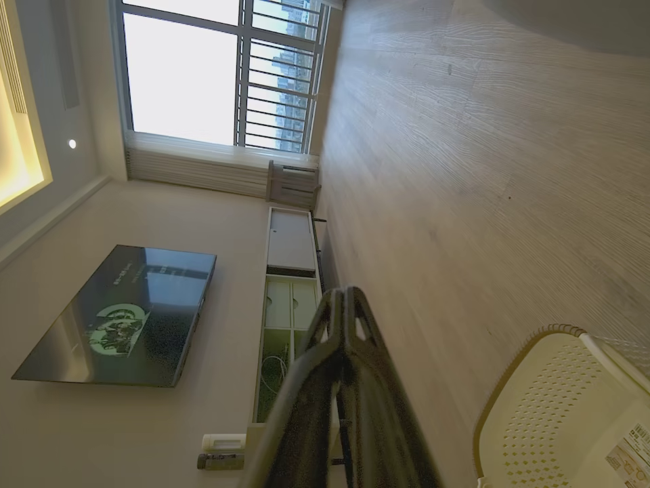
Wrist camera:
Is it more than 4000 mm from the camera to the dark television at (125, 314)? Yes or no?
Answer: No.
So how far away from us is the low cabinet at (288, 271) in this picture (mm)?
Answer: 2152 mm.
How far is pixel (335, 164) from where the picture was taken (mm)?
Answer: 2827 mm.
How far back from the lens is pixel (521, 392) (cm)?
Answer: 45.8 cm.
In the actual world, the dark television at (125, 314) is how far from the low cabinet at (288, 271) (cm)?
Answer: 98.5 cm.
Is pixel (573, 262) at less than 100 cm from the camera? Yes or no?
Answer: Yes.
